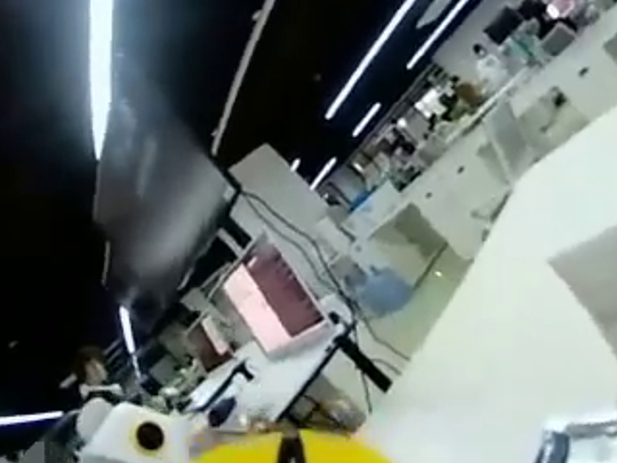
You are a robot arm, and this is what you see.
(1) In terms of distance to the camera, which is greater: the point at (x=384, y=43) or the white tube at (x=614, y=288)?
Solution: point at (x=384, y=43)
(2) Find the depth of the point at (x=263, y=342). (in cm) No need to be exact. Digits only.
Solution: 99
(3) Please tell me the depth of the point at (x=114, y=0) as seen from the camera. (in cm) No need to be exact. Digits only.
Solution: 164
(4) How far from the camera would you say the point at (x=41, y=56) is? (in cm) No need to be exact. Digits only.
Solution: 176
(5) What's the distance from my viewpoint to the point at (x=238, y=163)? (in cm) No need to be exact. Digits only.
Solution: 520
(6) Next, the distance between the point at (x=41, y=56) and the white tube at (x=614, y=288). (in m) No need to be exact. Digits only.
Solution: 2.52
